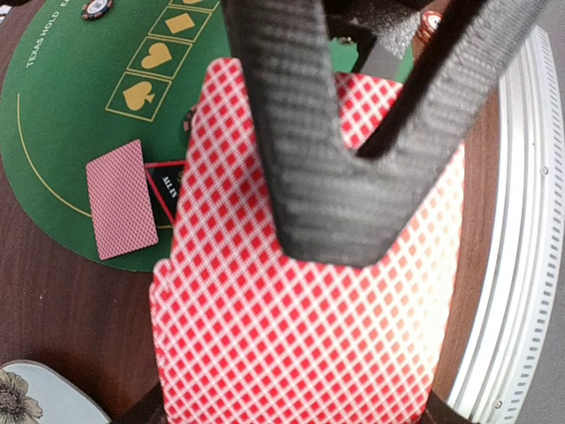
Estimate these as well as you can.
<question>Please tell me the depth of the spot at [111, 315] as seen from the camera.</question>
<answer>21.5 cm.</answer>
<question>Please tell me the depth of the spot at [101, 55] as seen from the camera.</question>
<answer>23.2 cm.</answer>
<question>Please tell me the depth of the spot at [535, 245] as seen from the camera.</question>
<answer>25.4 cm.</answer>
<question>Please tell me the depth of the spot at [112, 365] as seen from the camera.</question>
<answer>21.1 cm.</answer>
